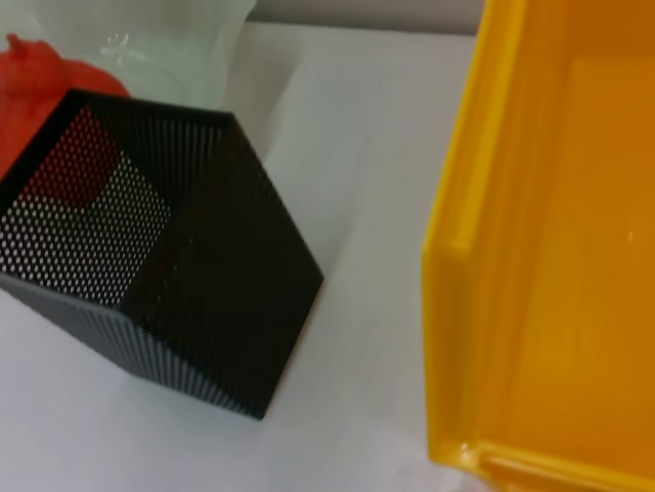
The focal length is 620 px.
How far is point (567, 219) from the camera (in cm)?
26.5
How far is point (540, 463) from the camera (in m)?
0.155
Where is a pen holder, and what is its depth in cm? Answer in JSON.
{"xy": [155, 257], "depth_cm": 16.7}
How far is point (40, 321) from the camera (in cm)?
30.7
